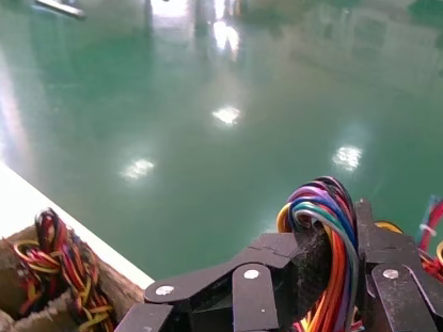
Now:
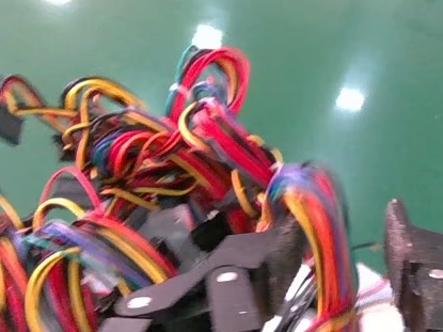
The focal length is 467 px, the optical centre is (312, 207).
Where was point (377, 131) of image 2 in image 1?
out of view
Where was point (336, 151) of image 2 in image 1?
out of view
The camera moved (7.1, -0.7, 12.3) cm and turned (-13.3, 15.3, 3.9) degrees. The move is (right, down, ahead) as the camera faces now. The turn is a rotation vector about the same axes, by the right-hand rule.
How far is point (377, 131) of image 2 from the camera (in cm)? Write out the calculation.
Match in image 1: out of view, so can't triangulate
Depth ~ 186.5 cm
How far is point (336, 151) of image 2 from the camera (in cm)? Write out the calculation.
Match in image 1: out of view, so can't triangulate
Depth ~ 175.3 cm
